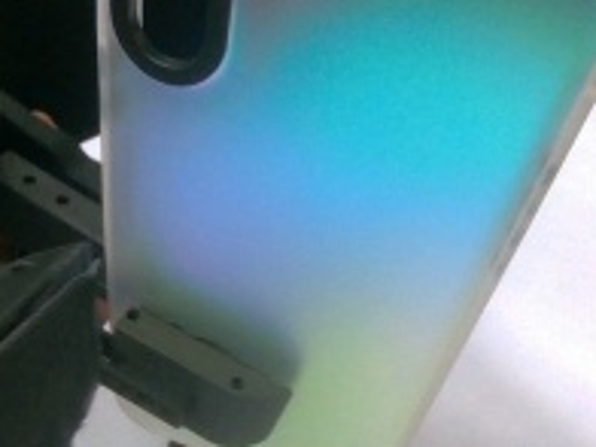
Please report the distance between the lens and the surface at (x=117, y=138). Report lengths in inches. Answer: 4.9 inches.
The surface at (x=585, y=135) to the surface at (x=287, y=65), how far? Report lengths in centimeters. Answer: 35.3 centimeters.
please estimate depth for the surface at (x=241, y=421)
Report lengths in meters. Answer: 0.142 meters.
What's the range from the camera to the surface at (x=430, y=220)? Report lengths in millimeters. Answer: 115 millimeters.
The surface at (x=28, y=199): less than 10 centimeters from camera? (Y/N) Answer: N.
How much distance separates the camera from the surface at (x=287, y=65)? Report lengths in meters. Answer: 0.107 meters.
